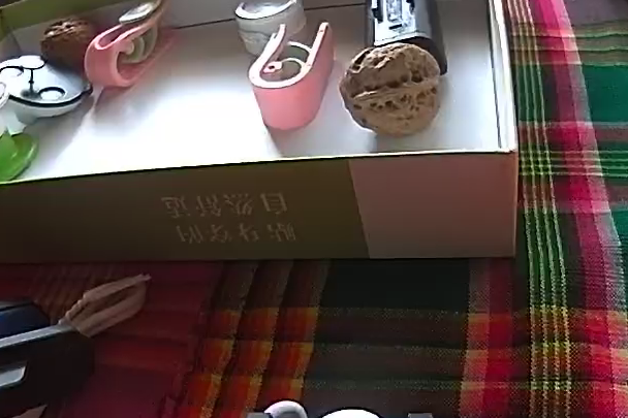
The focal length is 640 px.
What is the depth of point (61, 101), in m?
0.236
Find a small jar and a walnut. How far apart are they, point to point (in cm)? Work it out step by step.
Small jar: pixel (276, 7), depth: about 23.1 cm
Walnut: pixel (390, 86), depth: about 17.8 cm
Difference in the image plane: about 6.2 cm
Depth difference = 23.1 - 17.8 = 5.3 cm
Straight-line distance = sqrt(difference in the image plane^2 + depth difference^2) = sqrt(6.2^2 + 5.3^2) = 8.2 cm
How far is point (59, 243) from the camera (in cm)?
17.9
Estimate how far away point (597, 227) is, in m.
0.158
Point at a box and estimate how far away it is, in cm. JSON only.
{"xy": [167, 170], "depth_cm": 14.9}
